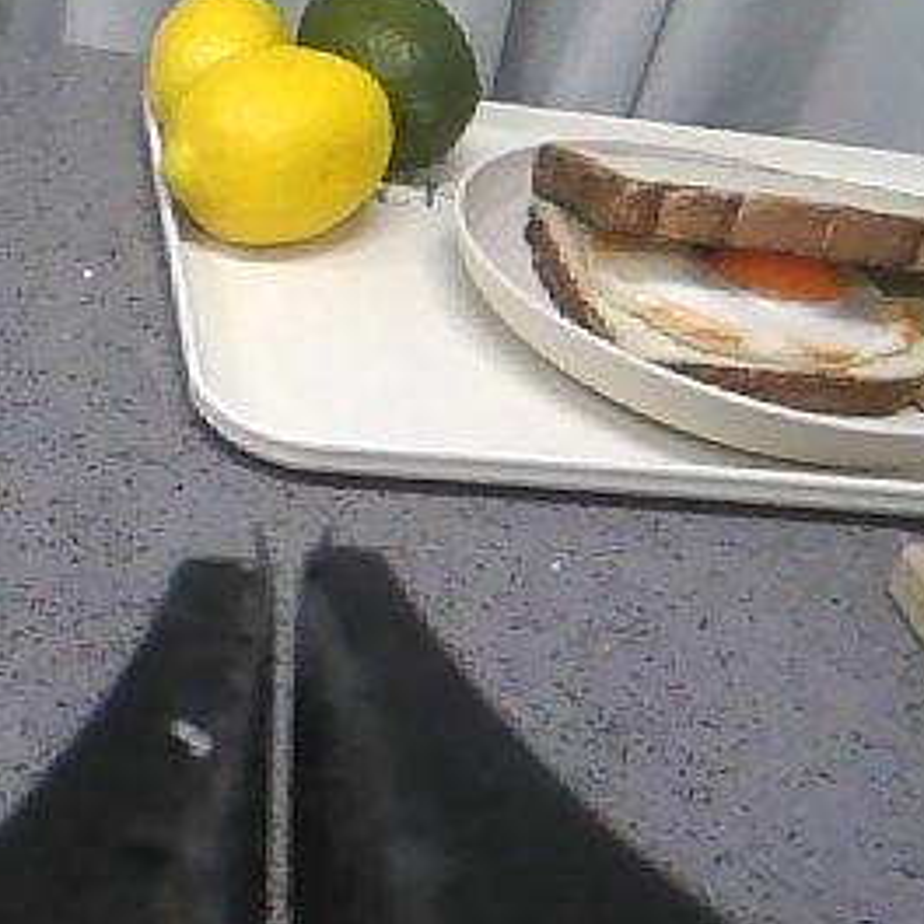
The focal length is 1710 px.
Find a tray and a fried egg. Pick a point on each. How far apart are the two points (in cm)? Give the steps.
Tray: pixel (351, 358), depth ~ 51.1 cm
Fried egg: pixel (803, 316), depth ~ 53.0 cm
Offset in the image plane ~ 14.0 cm
Depth offset = 53.0 - 51.1 = 1.9 cm
Total distance = sqrt(offset in the image plane**2 + depth offset**2) = sqrt(14.0**2 + 1.9**2) = 14.1 cm
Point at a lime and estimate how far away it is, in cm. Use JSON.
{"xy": [390, 26], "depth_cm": 61.3}
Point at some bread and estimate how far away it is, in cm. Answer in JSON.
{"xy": [645, 194], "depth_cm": 51.9}
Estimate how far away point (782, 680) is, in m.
0.41
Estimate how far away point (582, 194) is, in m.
0.55
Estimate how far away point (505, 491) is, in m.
0.47
